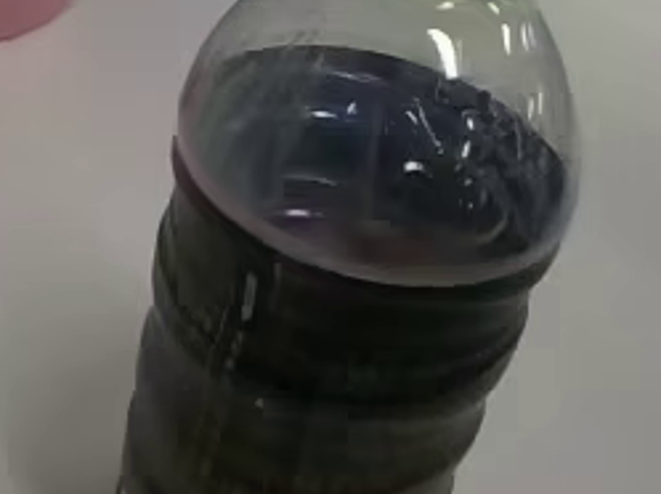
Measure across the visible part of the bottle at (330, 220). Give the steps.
True size: about 6.3 cm
Opposite edges: (171, 194), (554, 257)
Apparent size = sqrt((554 - 171)^2 + (257 - 194)^2) = 388 px
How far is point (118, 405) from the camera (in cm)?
27.7
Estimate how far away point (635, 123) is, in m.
0.458
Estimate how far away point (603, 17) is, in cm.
54.8
